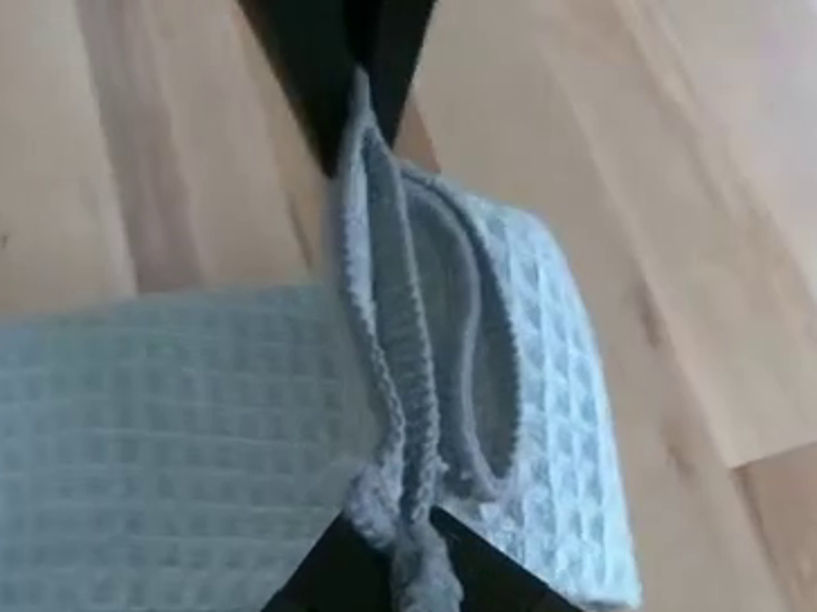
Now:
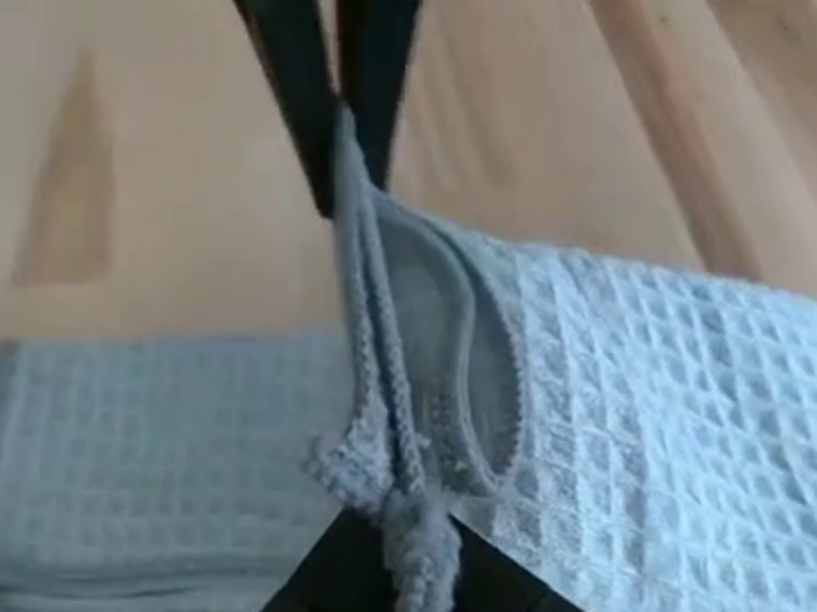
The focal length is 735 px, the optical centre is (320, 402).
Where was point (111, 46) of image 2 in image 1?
out of view
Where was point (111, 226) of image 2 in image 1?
out of view
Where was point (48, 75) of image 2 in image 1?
out of view
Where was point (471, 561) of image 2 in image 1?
on the gripper
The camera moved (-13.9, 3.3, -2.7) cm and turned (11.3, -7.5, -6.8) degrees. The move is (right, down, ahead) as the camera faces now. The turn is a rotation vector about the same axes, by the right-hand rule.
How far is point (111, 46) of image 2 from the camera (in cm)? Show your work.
In image 1: out of view, so can't triangulate
Depth by eye: about 24.7 cm
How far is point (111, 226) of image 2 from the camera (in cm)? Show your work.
In image 1: out of view, so can't triangulate
Depth by eye: about 21.6 cm
